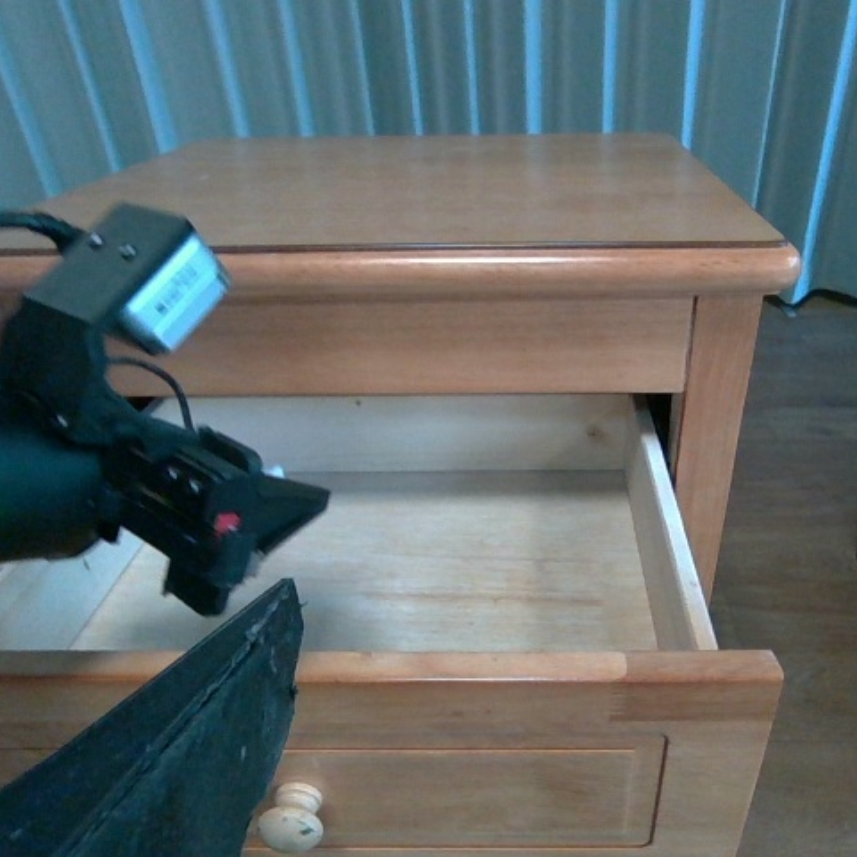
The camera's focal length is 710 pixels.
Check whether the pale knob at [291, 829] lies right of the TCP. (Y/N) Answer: N.
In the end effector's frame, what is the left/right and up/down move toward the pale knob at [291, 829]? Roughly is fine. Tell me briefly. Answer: The gripper should go 10cm to the left and 19cm down.
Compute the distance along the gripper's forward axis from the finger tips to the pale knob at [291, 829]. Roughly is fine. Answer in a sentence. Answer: Depth-wise, along the approach, the pale knob at [291, 829] lies in front of the fingers by 8cm.
